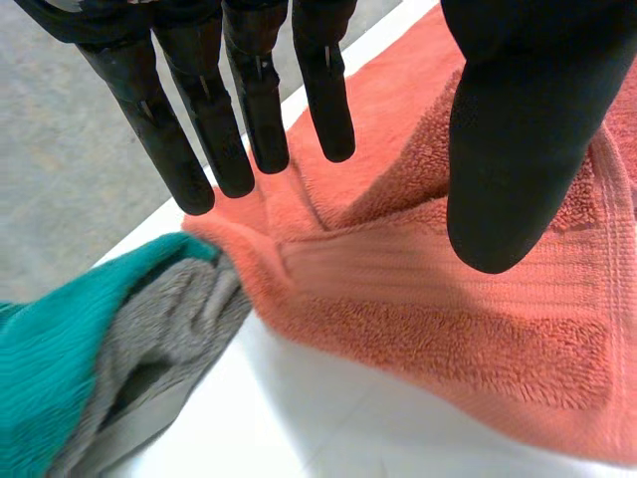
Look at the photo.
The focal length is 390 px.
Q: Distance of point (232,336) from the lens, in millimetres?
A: 246mm
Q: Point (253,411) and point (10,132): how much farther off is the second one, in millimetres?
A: 313mm
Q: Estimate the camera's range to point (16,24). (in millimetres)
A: 485mm
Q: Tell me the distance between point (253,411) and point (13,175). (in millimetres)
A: 530mm
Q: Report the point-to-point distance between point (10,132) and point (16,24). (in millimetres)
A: 133mm
